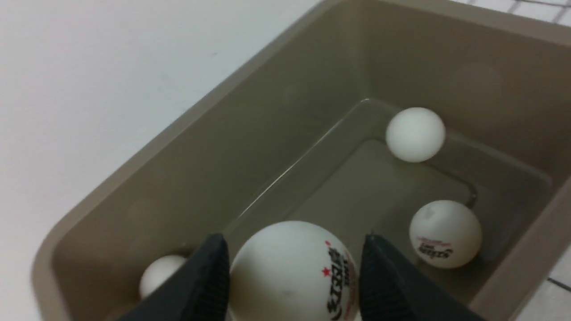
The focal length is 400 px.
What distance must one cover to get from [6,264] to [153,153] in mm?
106

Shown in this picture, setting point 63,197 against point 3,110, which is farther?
point 63,197

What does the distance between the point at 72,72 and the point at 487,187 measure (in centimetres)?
26.6

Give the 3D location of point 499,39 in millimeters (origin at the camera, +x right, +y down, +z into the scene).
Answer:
(126, -75, 240)

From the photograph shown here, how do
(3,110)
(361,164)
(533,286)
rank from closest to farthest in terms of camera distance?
(533,286), (3,110), (361,164)

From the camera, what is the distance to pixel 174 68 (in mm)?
249

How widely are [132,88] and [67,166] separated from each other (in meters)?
0.06

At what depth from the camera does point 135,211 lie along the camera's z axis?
0.26 m

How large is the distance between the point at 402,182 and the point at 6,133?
250 millimetres

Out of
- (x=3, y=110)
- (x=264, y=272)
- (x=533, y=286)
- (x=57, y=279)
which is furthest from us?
(x=57, y=279)

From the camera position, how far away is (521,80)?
9.54 inches

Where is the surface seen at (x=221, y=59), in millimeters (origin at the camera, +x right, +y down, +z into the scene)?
(-44, -71, 268)

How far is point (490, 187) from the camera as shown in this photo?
0.28 metres

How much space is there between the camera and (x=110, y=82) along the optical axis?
0.749ft

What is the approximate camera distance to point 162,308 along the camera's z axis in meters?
0.08

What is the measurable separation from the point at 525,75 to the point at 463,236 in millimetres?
102

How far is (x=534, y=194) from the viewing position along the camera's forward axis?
0.27 metres

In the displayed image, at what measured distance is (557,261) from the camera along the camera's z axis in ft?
0.53

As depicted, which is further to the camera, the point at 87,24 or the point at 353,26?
the point at 353,26

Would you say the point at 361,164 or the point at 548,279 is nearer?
the point at 548,279

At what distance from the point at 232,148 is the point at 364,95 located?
0.421 ft

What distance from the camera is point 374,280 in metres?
0.10

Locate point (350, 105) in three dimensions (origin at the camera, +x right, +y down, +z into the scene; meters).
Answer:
(0.053, -0.050, 0.337)
